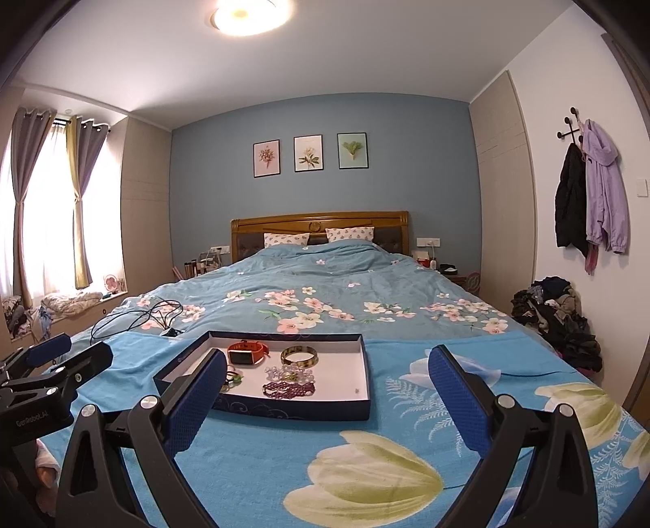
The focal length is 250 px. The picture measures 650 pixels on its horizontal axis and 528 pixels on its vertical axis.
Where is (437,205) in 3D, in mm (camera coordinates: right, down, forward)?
(1125, -768, 2266)

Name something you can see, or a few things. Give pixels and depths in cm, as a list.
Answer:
- blue cloth [406,426]: 23.6 cm
- tray [292,408]: 25.5 cm
- watch [245,353]: 37.7 cm

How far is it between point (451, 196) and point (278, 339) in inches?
96.80

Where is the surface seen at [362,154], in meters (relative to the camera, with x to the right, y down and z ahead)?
(0.355, -1.259, 2.238)

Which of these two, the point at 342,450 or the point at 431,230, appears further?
the point at 431,230

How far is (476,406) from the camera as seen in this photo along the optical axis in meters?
0.064

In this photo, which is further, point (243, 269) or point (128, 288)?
point (128, 288)

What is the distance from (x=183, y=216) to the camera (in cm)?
255.5

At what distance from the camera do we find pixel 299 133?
2.248 m

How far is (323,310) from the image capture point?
84.1cm

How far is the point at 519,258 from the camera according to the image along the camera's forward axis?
1.608 metres

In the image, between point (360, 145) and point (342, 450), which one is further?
point (360, 145)

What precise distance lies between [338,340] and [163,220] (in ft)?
9.637

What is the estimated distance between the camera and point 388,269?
5.218 ft

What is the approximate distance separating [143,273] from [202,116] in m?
1.939

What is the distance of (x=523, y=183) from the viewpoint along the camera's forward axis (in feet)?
4.633

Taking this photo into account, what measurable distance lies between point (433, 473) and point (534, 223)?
200.6 centimetres

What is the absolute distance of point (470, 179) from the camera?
2.157 metres
